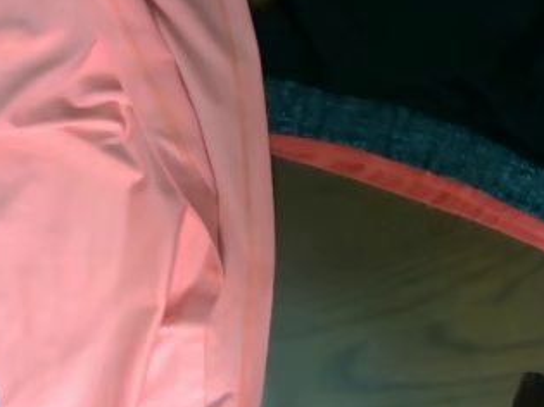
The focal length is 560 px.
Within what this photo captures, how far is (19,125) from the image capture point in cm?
33.3

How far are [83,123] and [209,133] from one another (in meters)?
0.077

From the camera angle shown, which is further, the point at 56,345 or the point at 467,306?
the point at 467,306

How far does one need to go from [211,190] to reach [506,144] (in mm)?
199

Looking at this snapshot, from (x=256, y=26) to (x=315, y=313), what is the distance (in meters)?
0.196

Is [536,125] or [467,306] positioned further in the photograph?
[467,306]

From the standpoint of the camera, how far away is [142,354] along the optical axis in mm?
360

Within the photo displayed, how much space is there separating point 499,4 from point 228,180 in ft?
0.661

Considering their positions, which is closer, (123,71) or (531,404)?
(531,404)

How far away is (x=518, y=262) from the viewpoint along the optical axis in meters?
0.406

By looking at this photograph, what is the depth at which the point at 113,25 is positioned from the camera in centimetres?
32.2

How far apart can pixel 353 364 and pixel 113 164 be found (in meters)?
0.219

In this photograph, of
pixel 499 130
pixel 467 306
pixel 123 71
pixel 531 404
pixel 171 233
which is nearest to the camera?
pixel 531 404

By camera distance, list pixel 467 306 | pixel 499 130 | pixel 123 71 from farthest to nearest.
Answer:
pixel 467 306 > pixel 499 130 > pixel 123 71

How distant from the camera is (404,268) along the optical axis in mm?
396

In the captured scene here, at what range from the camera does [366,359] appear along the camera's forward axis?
405mm

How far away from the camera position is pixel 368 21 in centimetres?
33.6

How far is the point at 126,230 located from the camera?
0.351 meters

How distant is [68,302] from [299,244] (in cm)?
15.8

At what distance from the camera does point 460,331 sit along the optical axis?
40.9 centimetres

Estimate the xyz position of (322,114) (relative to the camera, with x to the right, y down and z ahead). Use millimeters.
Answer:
(32, -57, 361)

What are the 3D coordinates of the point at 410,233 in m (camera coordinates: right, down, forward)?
(0.096, 0.021, 0.393)

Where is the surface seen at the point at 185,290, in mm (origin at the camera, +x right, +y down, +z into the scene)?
(-56, 56, 359)
